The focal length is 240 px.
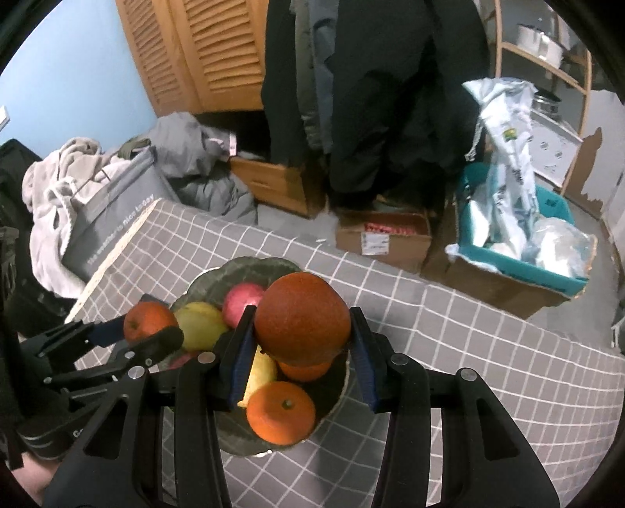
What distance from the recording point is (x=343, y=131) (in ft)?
1.308

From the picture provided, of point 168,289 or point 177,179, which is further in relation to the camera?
point 177,179

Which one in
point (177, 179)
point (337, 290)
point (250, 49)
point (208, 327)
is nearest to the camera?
point (208, 327)

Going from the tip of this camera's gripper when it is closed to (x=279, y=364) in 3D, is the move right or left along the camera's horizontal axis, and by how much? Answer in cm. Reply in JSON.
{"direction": "left", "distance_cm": 2.5}

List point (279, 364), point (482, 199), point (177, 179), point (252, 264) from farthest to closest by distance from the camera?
point (177, 179) → point (482, 199) → point (252, 264) → point (279, 364)

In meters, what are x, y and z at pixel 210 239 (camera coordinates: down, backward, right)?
(-0.022, -0.394, -0.158)

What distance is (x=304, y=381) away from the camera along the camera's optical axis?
22.1 centimetres

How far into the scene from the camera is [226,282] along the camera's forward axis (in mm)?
340

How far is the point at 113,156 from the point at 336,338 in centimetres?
76.1

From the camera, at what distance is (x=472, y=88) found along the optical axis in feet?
0.768

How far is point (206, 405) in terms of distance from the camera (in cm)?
5.2

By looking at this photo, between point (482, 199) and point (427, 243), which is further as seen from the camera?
point (427, 243)

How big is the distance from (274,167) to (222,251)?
1.580 feet

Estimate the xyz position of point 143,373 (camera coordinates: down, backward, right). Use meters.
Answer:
(0.040, -0.060, -0.053)

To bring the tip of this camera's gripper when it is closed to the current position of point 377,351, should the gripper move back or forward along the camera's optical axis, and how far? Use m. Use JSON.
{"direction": "back", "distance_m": 0.052}

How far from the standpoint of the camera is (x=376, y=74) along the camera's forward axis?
0.292 meters

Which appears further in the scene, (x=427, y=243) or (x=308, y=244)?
(x=427, y=243)

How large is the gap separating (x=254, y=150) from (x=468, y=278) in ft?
2.783

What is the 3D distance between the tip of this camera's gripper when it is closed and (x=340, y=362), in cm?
12.1

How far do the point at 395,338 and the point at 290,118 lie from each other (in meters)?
0.480

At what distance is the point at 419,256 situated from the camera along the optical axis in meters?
0.629

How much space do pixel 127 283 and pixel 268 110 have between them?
0.492 meters

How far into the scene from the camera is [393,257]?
2.149 feet

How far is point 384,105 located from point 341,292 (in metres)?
0.326

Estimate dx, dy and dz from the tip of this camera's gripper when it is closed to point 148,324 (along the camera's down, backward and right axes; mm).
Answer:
(14, -9, -108)

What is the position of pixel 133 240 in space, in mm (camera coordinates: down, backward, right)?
(-27, -431, -367)

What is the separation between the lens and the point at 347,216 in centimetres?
74.9
